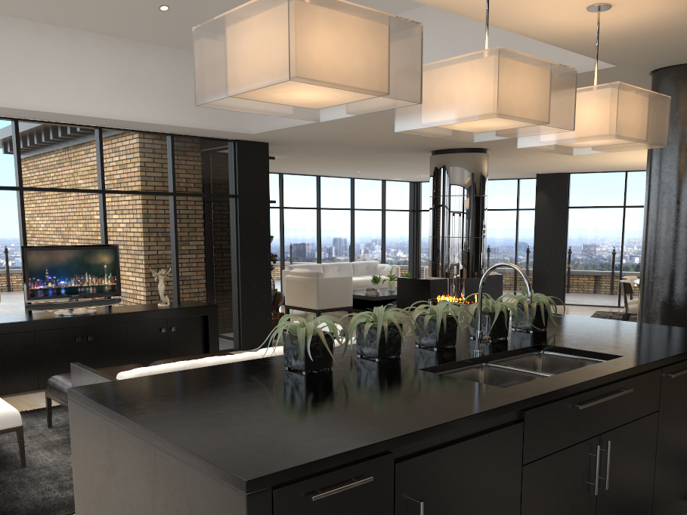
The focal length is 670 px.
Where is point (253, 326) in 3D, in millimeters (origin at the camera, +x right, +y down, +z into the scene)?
(-1206, 930, 8933)

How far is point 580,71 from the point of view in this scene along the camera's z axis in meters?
4.93

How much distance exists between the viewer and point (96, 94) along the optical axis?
7.00m

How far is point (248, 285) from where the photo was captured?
8.86 meters

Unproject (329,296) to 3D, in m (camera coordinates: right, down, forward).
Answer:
(-0.25, 0.69, 11.83)

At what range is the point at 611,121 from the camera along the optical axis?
3.15m

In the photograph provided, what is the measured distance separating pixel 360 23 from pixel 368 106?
16.3 inches

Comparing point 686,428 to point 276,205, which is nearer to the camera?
point 686,428

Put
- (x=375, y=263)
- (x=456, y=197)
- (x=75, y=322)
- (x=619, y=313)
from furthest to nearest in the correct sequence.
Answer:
(x=375, y=263) > (x=619, y=313) > (x=456, y=197) > (x=75, y=322)

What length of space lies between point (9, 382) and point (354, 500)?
19.0 ft

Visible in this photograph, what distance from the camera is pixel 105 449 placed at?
2118 mm

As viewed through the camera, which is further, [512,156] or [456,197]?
[512,156]

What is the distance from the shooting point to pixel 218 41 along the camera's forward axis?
2210mm

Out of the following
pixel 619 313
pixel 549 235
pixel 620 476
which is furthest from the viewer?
pixel 549 235

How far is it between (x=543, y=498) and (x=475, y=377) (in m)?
0.70

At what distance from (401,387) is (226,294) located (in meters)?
6.66

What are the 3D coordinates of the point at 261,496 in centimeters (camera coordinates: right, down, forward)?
(-19, 55, 150)

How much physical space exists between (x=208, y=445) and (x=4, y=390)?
557cm

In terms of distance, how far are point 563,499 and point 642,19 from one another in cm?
265

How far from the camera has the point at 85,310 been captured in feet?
23.4

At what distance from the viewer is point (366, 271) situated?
15.3 metres

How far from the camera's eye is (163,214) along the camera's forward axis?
8187 millimetres

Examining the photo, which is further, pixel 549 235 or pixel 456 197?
pixel 549 235
